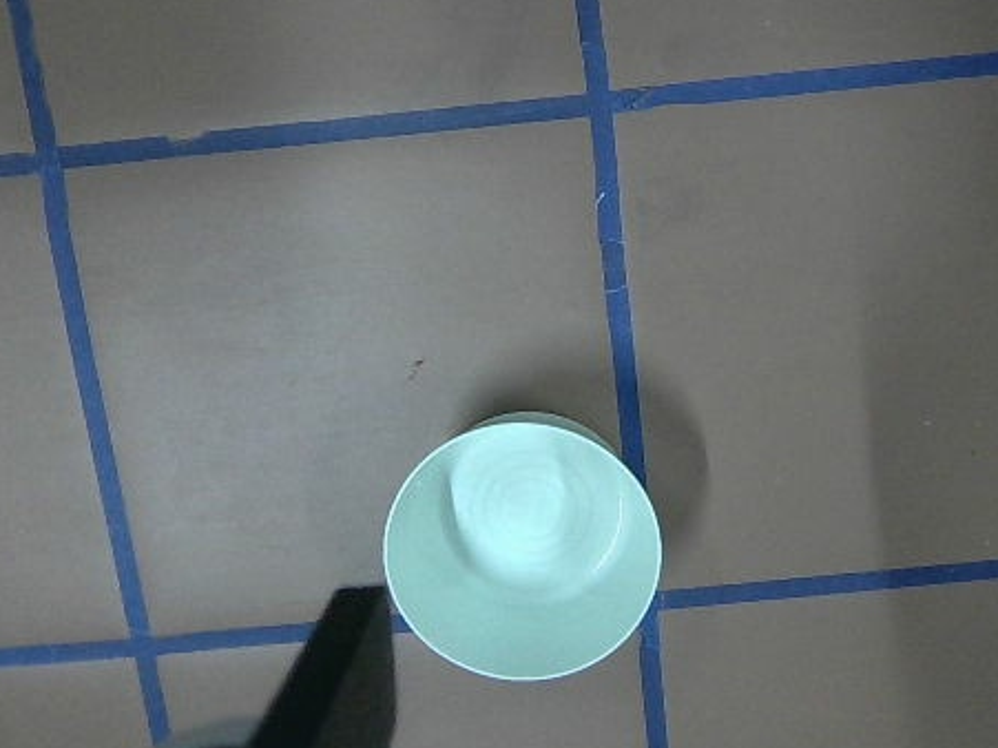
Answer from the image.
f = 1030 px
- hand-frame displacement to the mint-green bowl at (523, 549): Left 5.9 cm, down 12.6 cm and forward 31.1 cm.
